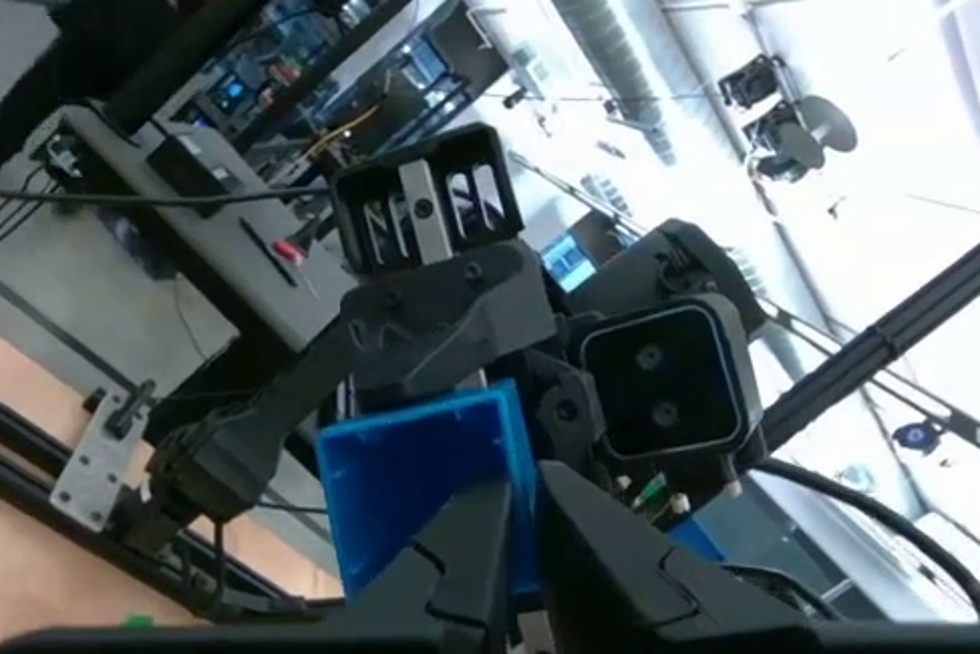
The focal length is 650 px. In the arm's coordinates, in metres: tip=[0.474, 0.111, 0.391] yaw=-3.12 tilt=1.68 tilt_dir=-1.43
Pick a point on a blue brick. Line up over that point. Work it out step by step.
Blue brick: pixel (494, 463)
Where the gripper would land: below the image
Gap right in the image: about -0.007 m
Gap up in the image: about -0.007 m (as if seen from straight overhead; perspective puts the point's pixel above the landing spot)
Image right, in the arm's axes = (cos(yaw), sin(yaw)) = (cos(-3.12), sin(-3.12)) = (-1.000, -0.022)
Image up, in the arm's axes = (-sin(yaw), cos(yaw)) = (0.022, -1.000)
Move = gap right * image right + gap up * image up = -0.007 * (-1.000, -0.022) + (-0.007) * (0.022, -1.000) = (0.007, 0.007) m
New position = tip + move = (0.474, 0.111) + (0.007, 0.007) = (0.481, 0.118) m
Distance to move = sqrt(0.007^2 + 0.007^2) = 0.010 m
Lined up before the move (within 0.02 m)? 0.010 < 0.02, so yes
